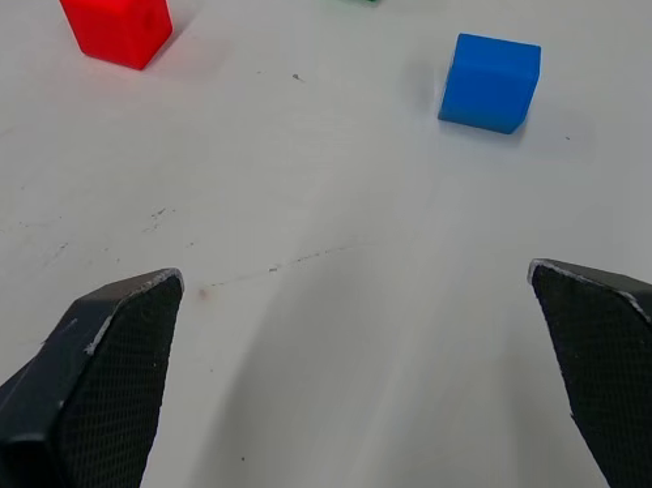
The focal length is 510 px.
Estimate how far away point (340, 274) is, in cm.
15.8
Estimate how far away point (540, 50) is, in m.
0.175
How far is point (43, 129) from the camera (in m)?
0.194
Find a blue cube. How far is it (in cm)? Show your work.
Pixel: (490, 80)
Opposite edges: (481, 127), (500, 39)
Size in the image = √((500 − 481)² + (127 − 39)²) = 90 px
Real size ≈ 3.0 cm
Depth = focal length × real size ÷ size in the image = 510 × 3.0 ÷ 90 = 17.0 cm
